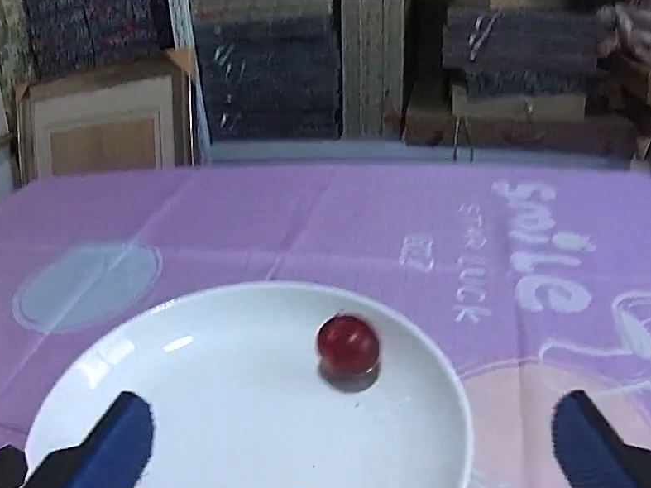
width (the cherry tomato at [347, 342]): 38mm.
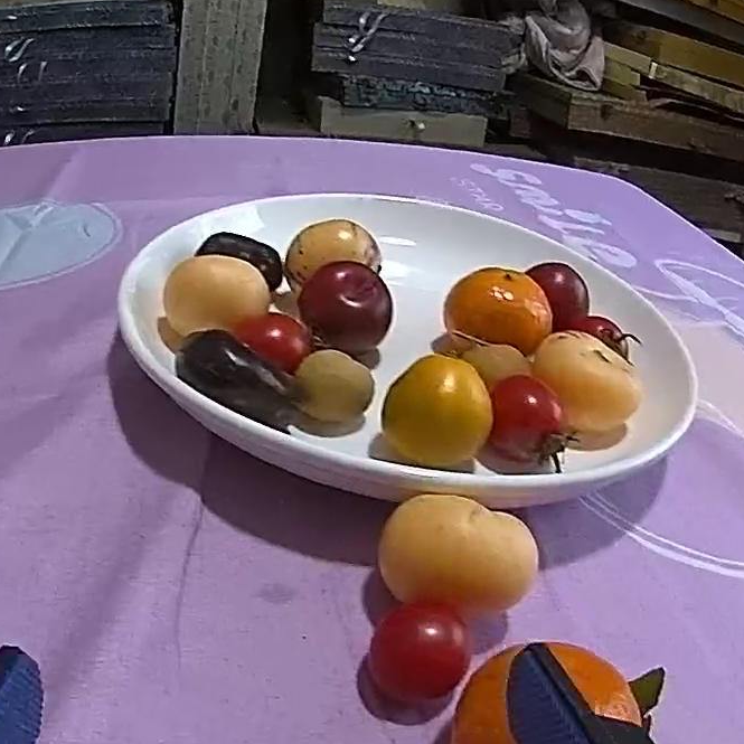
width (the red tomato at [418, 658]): 26mm.
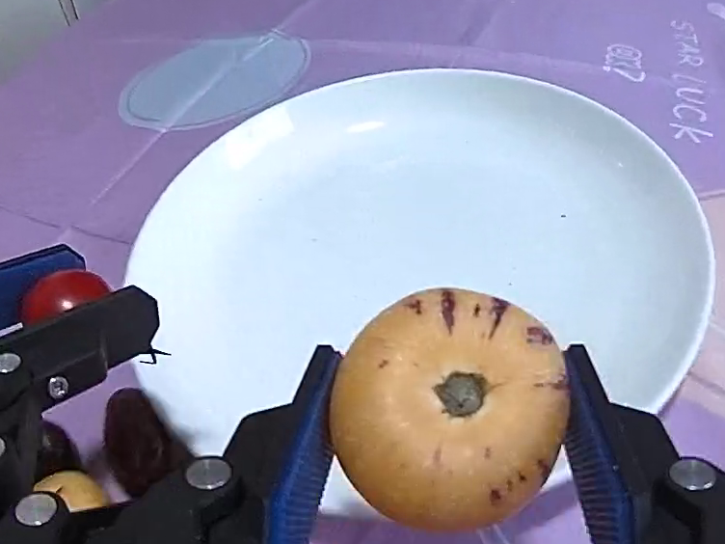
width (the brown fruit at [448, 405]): 42mm.
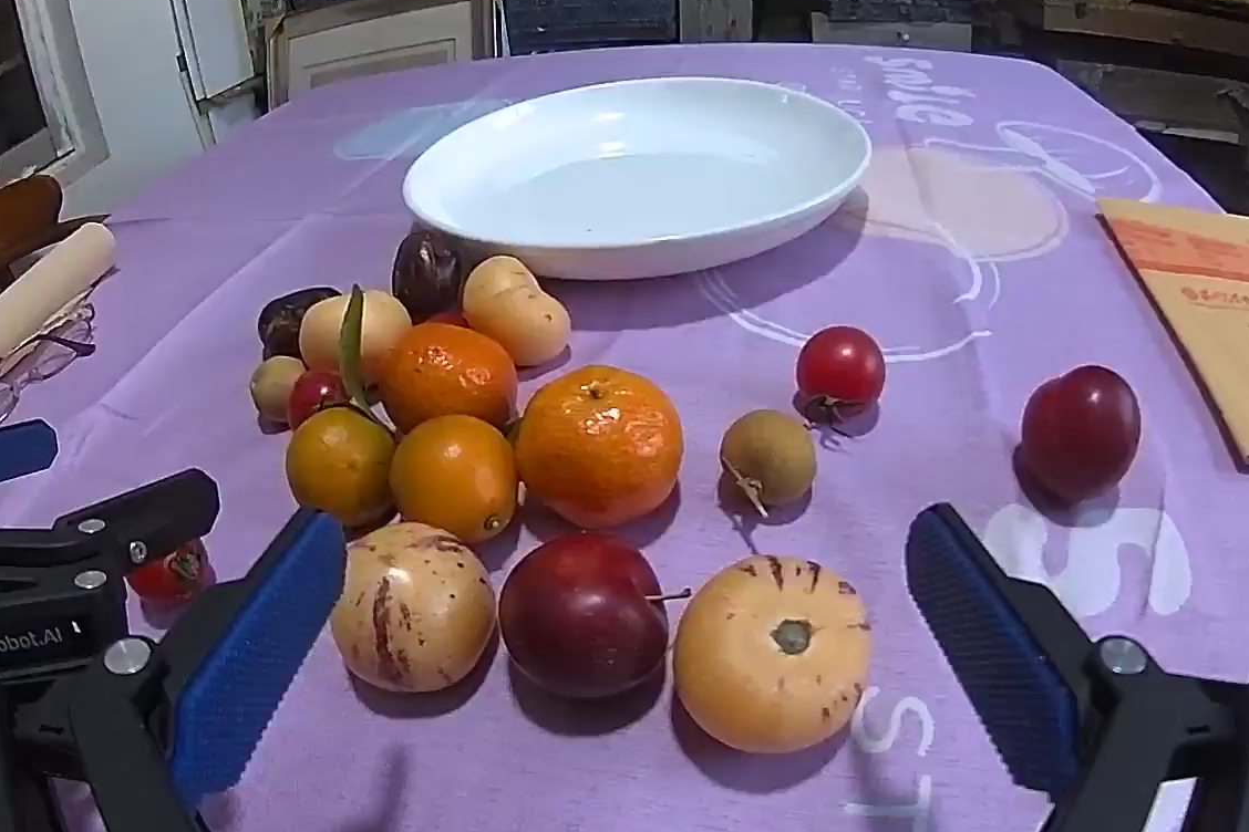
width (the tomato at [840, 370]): 31mm.
